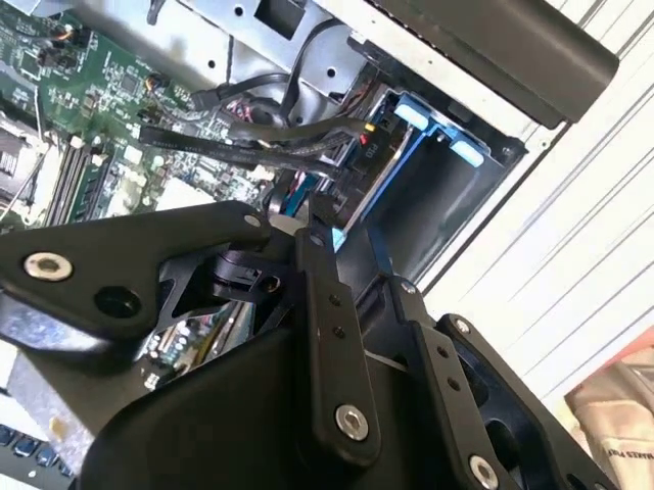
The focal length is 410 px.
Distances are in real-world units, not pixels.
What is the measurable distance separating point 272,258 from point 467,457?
6.4 centimetres

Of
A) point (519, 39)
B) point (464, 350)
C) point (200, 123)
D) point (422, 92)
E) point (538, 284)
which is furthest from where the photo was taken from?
point (538, 284)

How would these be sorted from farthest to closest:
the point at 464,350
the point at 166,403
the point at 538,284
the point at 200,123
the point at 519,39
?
the point at 538,284 → the point at 200,123 → the point at 519,39 → the point at 464,350 → the point at 166,403

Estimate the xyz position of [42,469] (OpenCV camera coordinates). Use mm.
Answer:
(-234, 186, 331)

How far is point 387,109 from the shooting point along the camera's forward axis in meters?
0.190

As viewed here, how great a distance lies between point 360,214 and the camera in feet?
0.740

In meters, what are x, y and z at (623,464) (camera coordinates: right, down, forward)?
(0.387, 0.287, 0.521)

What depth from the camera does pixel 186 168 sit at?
1.135 ft

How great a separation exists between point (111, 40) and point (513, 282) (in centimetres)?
40.9

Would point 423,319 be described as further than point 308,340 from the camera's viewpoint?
Yes

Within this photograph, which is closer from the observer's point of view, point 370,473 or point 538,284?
point 370,473

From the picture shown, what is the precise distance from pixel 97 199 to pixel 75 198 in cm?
2.5

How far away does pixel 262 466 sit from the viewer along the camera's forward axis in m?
0.059

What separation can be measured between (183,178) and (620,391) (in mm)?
649

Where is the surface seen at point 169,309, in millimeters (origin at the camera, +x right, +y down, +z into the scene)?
(-35, 15, 90)

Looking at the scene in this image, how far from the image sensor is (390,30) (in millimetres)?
160

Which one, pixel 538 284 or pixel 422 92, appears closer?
pixel 422 92

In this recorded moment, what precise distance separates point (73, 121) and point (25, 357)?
34.1 centimetres

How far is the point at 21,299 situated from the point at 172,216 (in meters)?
0.038

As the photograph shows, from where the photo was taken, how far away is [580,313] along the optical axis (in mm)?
398

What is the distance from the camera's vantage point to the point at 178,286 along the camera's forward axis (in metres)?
0.090

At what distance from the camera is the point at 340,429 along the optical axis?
62 millimetres

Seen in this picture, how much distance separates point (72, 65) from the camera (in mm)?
315
